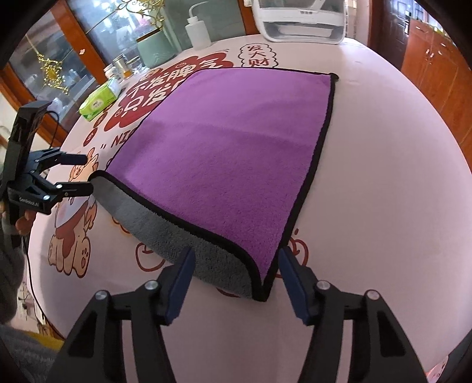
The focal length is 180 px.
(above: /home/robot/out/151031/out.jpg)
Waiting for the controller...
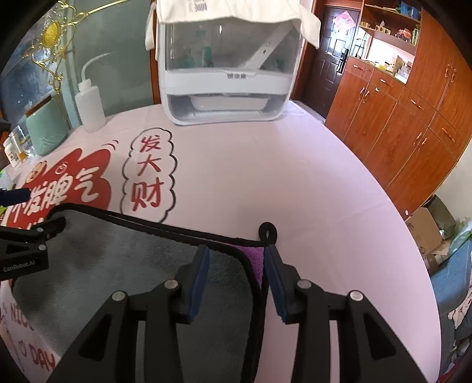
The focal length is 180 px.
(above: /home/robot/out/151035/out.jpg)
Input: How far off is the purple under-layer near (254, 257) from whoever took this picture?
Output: 16.8cm
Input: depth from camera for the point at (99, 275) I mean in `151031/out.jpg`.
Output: 17.1cm
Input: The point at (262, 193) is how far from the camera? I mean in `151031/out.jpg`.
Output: 16.6cm
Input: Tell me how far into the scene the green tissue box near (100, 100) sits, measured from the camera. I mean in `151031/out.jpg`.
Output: 36.3cm
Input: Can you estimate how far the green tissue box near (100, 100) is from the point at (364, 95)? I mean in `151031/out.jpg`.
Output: 65.8cm
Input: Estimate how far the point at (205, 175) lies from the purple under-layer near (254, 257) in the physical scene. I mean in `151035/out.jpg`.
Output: 12.9cm
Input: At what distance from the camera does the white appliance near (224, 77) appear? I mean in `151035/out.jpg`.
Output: 24.0cm
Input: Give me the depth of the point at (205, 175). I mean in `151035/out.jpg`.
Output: 24.1cm
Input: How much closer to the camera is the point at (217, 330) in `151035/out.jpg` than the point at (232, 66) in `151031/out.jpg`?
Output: 17.7cm
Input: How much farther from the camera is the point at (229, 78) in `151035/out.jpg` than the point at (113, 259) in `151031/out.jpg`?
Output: 6.8cm
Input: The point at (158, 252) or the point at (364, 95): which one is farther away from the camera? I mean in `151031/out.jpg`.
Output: the point at (364, 95)
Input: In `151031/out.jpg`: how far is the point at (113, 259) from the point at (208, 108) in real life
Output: 24.2cm
